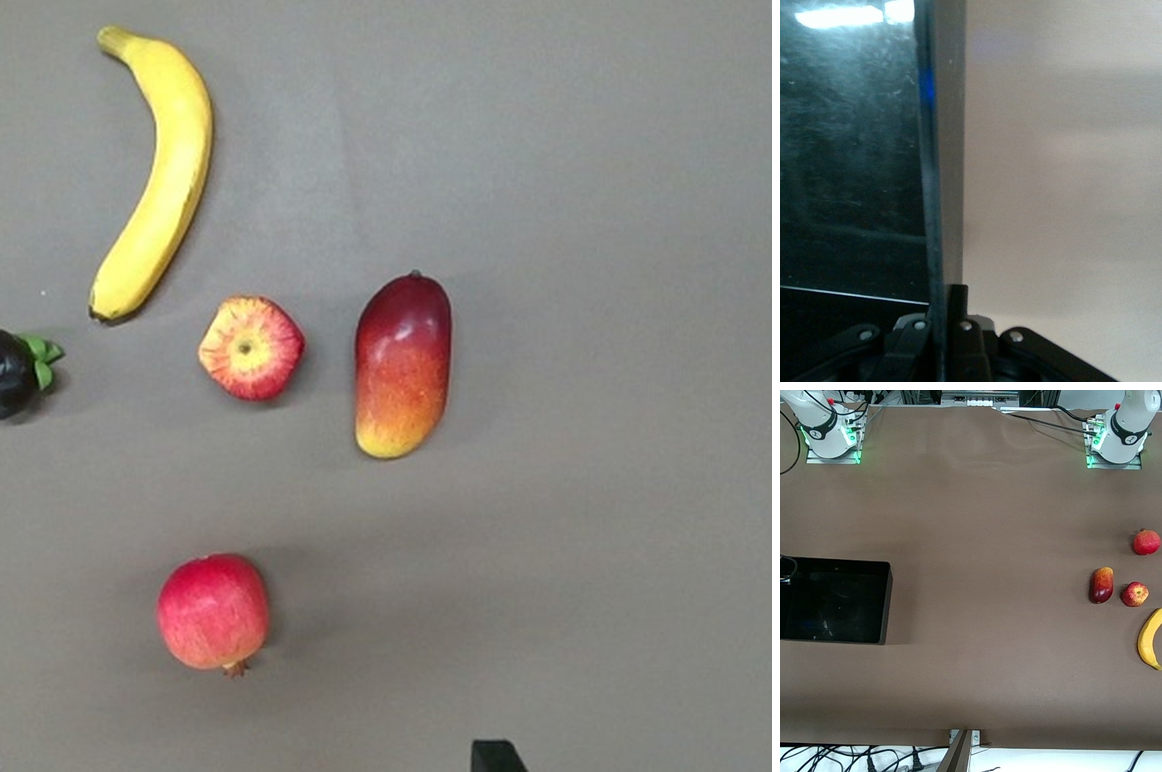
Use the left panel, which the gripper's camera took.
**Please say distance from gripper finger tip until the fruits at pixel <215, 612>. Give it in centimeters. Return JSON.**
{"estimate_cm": 37.2}

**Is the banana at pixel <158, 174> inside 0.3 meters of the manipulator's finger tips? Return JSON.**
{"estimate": false}

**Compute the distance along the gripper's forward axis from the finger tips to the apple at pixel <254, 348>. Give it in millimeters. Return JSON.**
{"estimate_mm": 350}

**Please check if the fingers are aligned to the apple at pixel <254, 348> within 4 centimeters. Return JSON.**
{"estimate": false}

